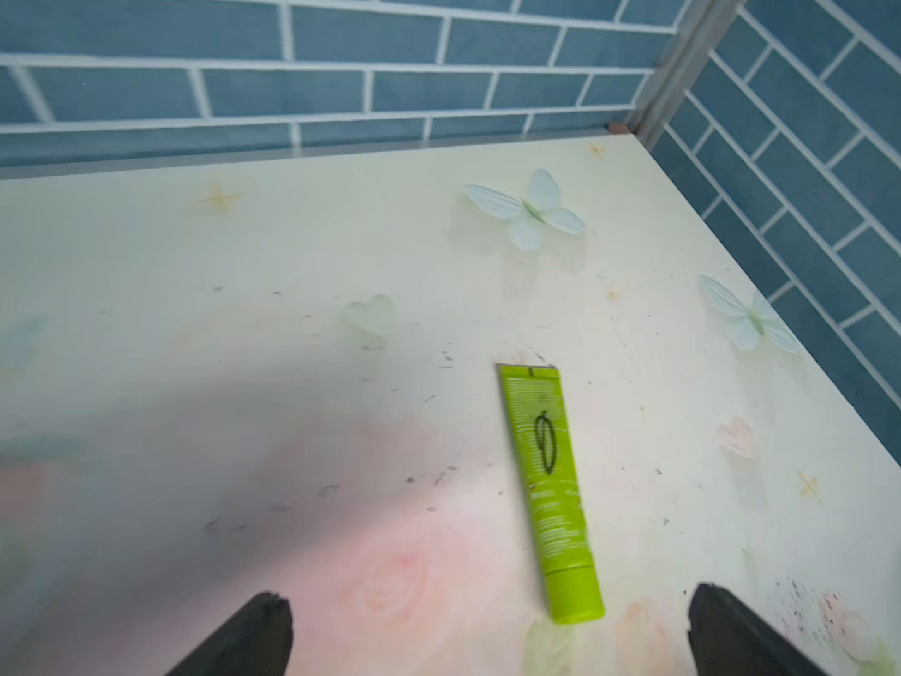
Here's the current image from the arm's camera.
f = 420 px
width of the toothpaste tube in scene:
1.3 inches
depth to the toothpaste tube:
9.8 inches
